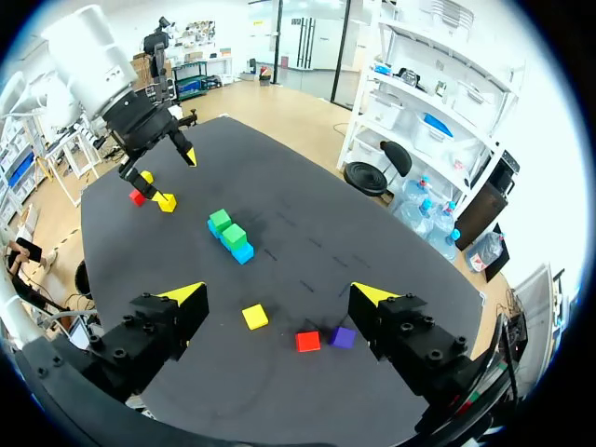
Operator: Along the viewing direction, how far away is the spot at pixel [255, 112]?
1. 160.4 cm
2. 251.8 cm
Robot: 2
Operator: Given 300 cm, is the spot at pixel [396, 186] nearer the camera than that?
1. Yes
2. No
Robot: 1
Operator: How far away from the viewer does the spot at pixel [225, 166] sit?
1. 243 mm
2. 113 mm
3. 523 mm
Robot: 3
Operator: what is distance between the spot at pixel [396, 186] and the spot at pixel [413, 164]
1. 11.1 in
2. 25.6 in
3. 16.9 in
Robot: 3
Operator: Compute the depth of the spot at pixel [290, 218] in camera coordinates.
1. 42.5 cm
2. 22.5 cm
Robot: 1
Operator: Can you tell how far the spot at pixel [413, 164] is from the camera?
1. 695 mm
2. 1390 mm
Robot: 2
